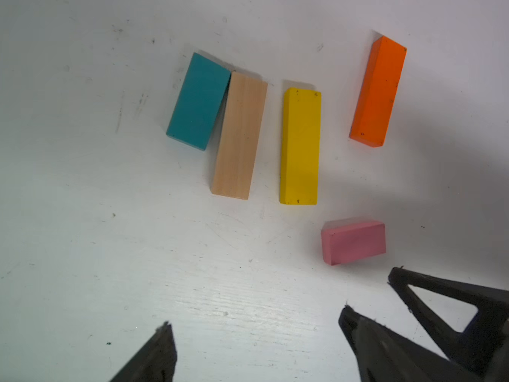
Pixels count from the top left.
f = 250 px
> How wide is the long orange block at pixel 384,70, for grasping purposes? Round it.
3 cm
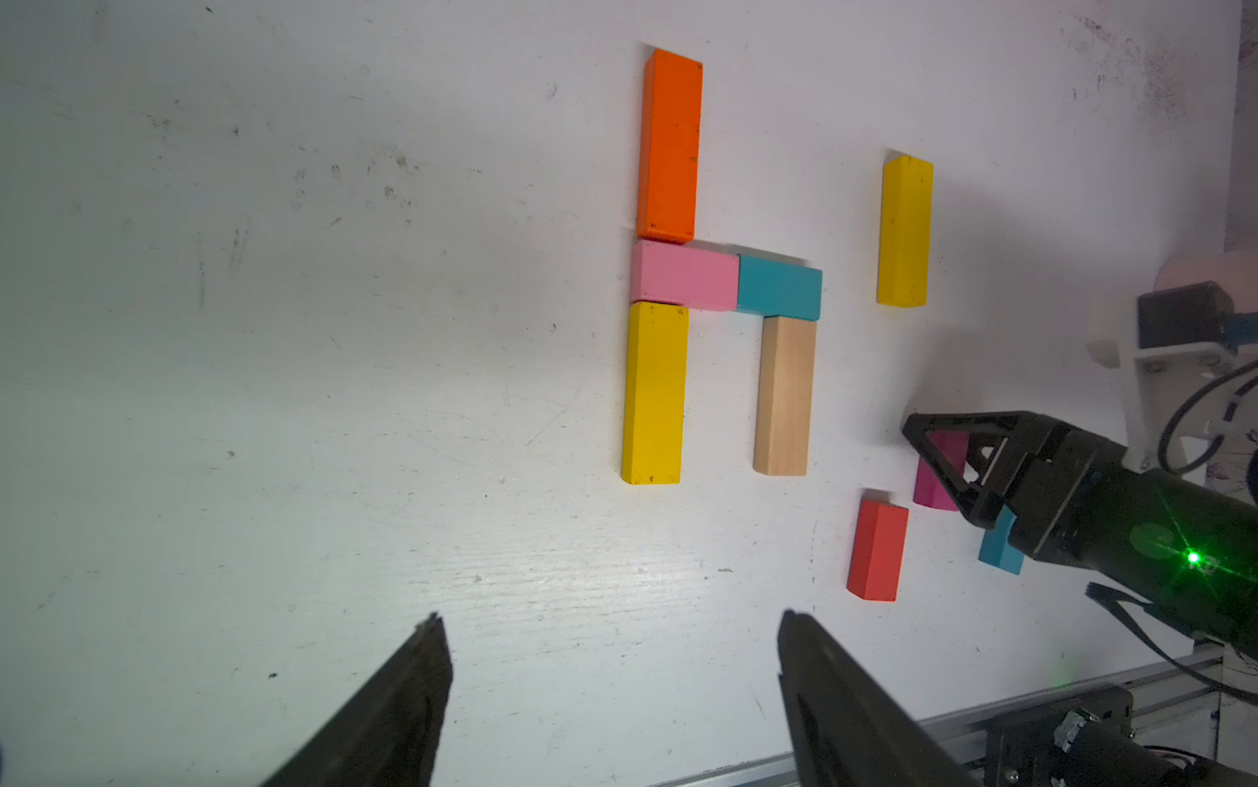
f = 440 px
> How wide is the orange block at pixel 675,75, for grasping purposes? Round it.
3 cm
